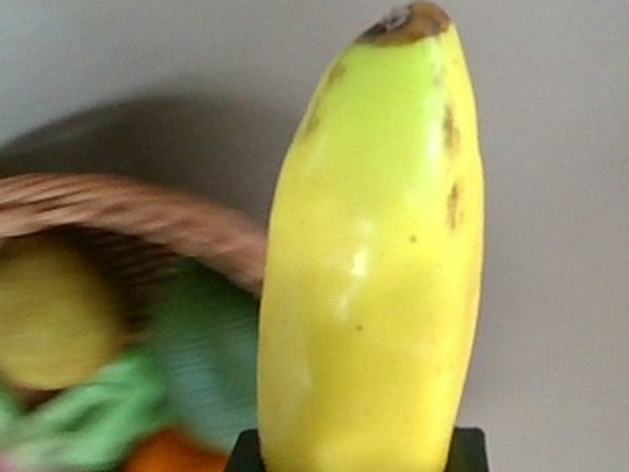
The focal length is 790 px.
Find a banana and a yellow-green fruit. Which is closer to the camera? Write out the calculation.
Banana: pixel (369, 312), depth ≈ 11.8 cm
Yellow-green fruit: pixel (43, 312), depth ≈ 30.9 cm
Compare the depths: 11.8 < 30.9
Closer: banana
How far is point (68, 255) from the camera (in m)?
0.315
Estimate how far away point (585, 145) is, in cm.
35.6
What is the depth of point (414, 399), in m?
0.124
